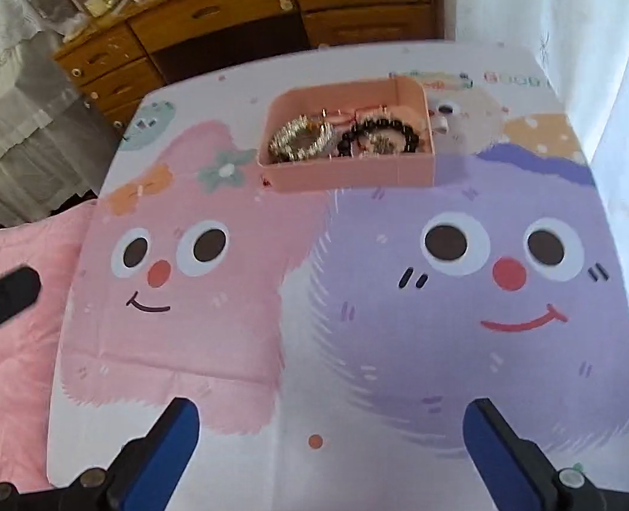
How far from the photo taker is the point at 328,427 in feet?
0.911

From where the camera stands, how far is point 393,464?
251 mm

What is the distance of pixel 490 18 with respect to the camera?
0.456m

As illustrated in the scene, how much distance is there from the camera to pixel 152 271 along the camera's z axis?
39.6cm

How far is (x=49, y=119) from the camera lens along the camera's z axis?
1.018m

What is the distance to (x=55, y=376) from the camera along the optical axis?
0.373m

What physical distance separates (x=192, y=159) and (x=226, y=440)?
352mm

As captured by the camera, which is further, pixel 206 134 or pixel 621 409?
pixel 206 134

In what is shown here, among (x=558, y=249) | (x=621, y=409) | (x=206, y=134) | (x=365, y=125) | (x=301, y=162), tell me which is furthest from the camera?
(x=206, y=134)

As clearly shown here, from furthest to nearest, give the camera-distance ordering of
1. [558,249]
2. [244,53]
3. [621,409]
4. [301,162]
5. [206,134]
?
[244,53] → [206,134] → [301,162] → [558,249] → [621,409]

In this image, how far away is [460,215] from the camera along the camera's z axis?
0.334 metres

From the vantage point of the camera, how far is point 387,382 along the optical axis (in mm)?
283

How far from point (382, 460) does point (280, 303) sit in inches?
6.60

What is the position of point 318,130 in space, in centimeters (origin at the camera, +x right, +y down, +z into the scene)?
(0.3, -13.5, 37.8)

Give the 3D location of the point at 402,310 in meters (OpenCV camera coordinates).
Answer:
(0.076, 0.047, 0.307)

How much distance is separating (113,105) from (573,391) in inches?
57.78

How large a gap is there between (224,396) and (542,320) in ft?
0.969

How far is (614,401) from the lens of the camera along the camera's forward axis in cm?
22.0

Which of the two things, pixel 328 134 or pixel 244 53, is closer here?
pixel 328 134

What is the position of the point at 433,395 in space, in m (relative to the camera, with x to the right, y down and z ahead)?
(0.096, 0.112, 0.269)

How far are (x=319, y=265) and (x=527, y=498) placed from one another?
0.292 meters

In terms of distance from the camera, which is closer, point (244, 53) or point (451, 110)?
point (451, 110)

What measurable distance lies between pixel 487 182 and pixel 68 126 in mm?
1421
